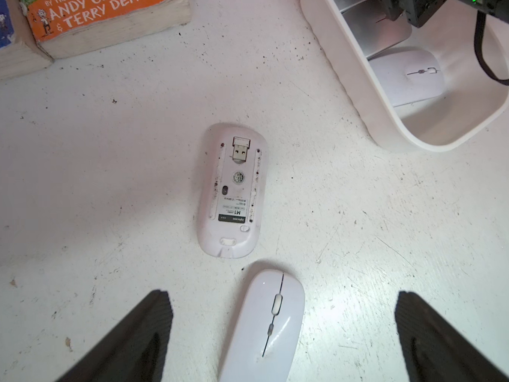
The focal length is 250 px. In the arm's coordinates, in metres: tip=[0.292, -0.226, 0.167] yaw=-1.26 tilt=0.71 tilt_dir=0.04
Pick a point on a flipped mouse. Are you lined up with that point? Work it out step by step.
Flipped mouse: pixel (233, 190)
Spot straight below the gripper: (255, 254)
Error right in the image ~ -0.023 m
Error up in the image ~ 0.055 m
Image right, in the arm's axes = (cos(yaw), sin(yaw)) = (cos(-1.26), sin(-1.26)) = (0.306, -0.952)
Image up, in the arm's axes = (-sin(yaw), cos(yaw)) = (0.952, 0.306)
Move = error right * image right + error up * image up = -0.023 * (0.306, -0.952) + 0.055 * (0.952, 0.306) = (0.045, 0.039) m
Goal = tip + move = (0.292, -0.226) + (0.045, 0.039) = (0.337, -0.187) m
Distance to move = sqrt(0.045**2 + 0.039**2) = 0.060 m
Lined up (within 0.02 m)? 0.060 >= 0.02, so no
